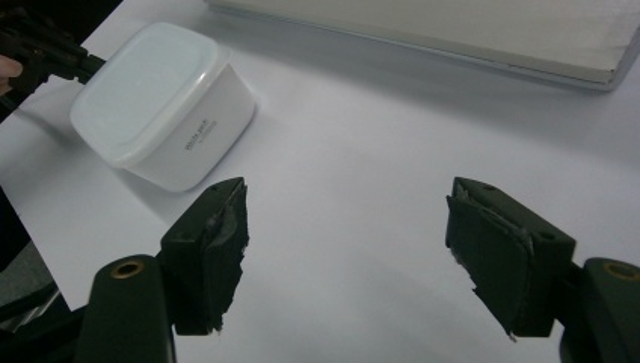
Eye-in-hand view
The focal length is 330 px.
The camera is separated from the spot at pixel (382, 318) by 7 inches.
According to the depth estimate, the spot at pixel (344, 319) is 7 inches from the camera.
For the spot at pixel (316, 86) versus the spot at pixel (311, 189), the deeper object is the spot at pixel (316, 86).
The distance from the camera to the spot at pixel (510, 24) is 8 inches.
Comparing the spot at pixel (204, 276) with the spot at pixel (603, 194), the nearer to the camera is the spot at pixel (204, 276).
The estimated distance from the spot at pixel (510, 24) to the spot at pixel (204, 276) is 9 inches.
